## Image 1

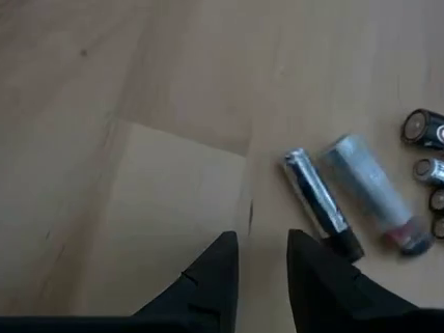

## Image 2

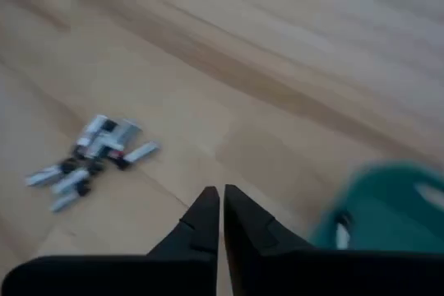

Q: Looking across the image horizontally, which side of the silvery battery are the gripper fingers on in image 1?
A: left
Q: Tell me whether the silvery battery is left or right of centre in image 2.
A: left
